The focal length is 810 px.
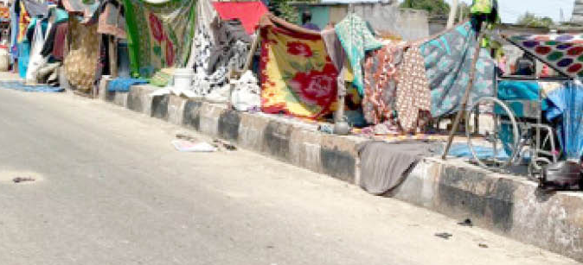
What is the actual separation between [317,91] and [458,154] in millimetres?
3360

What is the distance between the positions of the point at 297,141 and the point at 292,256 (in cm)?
455

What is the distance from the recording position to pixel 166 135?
12.2m

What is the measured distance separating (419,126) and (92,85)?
9641 mm

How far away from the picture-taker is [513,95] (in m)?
7.39

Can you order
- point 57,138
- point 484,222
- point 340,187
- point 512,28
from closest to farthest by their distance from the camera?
point 484,222, point 340,187, point 57,138, point 512,28

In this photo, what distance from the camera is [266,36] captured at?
12156mm

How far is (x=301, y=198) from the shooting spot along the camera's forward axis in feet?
26.7

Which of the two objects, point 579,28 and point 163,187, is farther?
point 579,28

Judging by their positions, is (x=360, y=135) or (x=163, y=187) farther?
(x=360, y=135)

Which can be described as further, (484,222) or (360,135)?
(360,135)

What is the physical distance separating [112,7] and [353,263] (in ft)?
39.5

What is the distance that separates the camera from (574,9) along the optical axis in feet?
135

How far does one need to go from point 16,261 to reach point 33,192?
87.1 inches

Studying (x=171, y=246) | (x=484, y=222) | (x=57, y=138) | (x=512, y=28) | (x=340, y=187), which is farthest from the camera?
(x=512, y=28)

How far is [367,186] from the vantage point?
28.7ft

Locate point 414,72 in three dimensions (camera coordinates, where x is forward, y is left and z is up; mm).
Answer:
(9436, -1401, 692)

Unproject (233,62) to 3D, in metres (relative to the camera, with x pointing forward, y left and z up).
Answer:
(13.85, 1.00, 1.20)

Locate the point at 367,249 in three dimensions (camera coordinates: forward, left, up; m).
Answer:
(6.22, -0.57, -0.89)

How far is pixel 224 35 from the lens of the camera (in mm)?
14036

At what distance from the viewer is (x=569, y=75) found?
7213 mm

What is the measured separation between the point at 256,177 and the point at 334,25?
2.75 meters

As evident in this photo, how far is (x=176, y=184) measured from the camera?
8.20 m
